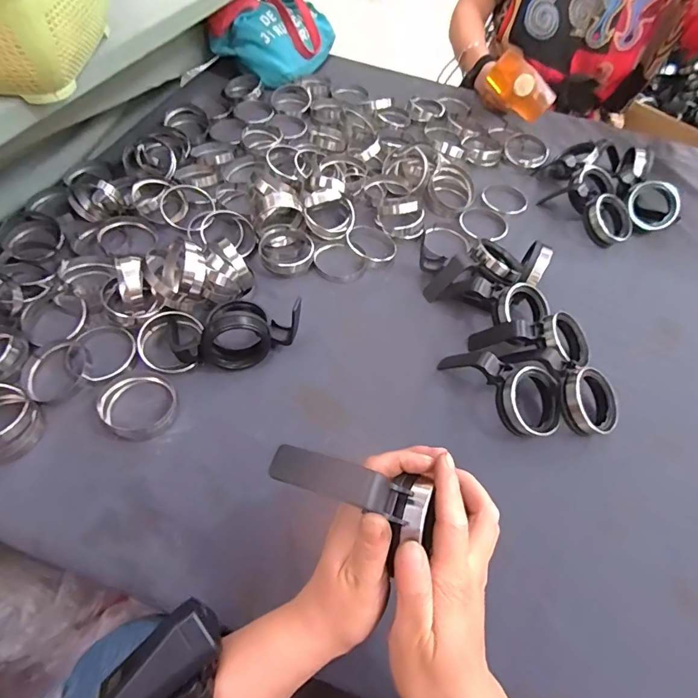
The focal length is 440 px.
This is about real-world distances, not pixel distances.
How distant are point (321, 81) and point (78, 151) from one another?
444 mm

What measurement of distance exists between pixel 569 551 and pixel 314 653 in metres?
0.28

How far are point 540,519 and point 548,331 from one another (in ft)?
0.67

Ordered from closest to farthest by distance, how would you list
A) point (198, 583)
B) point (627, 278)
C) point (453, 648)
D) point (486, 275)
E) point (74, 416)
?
point (453, 648) < point (198, 583) < point (74, 416) < point (486, 275) < point (627, 278)

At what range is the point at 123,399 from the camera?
474 mm

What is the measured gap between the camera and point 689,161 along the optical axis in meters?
0.80

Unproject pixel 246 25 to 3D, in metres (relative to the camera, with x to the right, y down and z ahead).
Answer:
(-0.179, -0.567, 0.777)

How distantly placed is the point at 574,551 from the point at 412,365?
0.801 feet

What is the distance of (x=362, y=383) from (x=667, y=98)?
4.108ft

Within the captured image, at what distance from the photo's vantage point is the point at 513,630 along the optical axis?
0.40 meters

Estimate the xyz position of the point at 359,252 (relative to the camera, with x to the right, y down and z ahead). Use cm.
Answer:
(1.4, -13.0, 59.9)

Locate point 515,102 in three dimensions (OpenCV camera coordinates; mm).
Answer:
(269, -397, 716)

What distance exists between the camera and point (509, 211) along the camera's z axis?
2.255ft

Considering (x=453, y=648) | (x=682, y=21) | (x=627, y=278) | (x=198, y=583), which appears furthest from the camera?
(x=682, y=21)

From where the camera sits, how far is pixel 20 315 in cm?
51.7

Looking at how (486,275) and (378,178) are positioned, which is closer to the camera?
(486,275)

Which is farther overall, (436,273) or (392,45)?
(392,45)

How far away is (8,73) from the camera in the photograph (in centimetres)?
41.8

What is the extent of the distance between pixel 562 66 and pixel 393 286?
2.265ft

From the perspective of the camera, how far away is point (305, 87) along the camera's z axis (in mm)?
827

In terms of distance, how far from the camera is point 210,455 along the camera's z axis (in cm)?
44.4

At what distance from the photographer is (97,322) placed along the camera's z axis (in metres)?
0.53

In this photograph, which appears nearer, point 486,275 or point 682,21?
point 486,275
